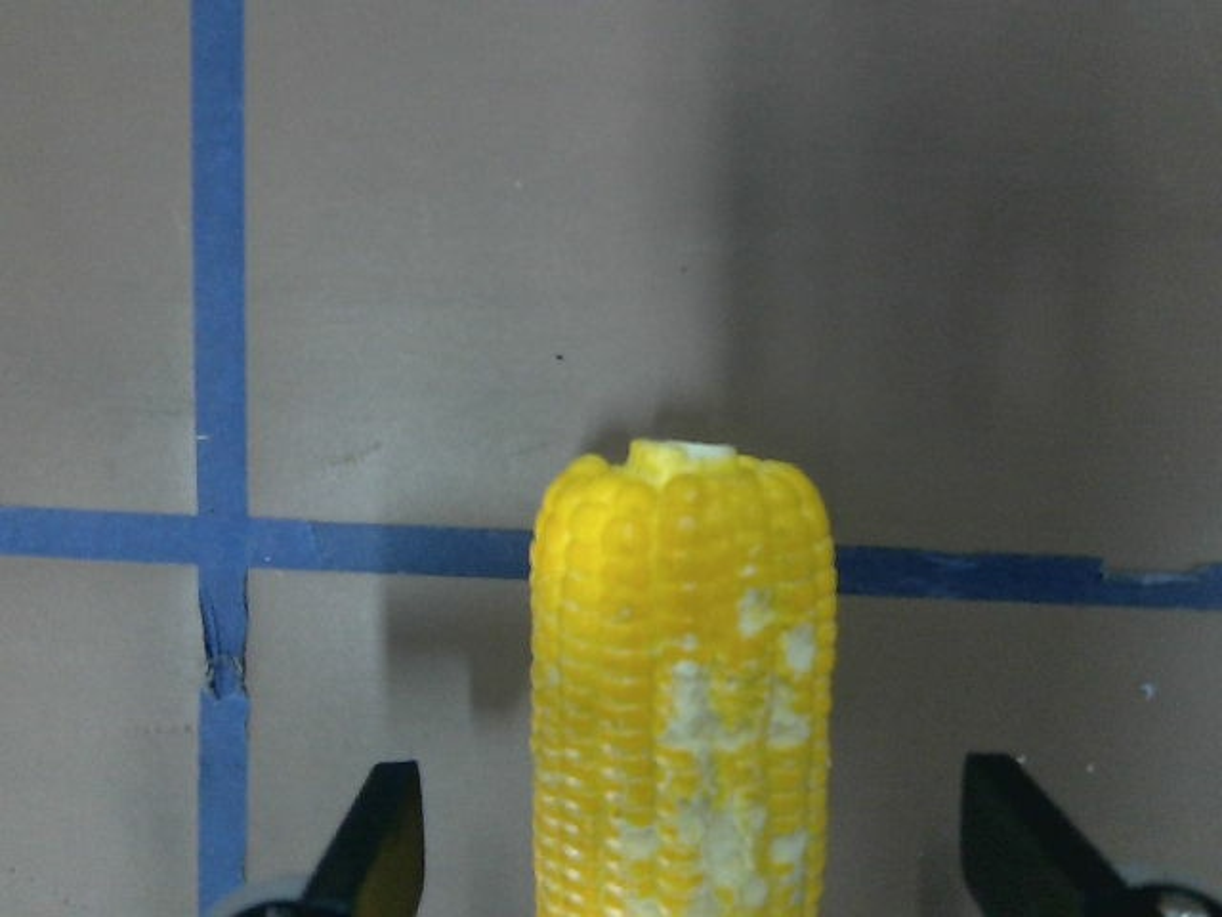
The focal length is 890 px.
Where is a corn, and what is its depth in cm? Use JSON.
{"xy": [684, 574], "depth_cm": 13.0}
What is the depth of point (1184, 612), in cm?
17.9
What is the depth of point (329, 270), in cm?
17.1
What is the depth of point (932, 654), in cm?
18.0
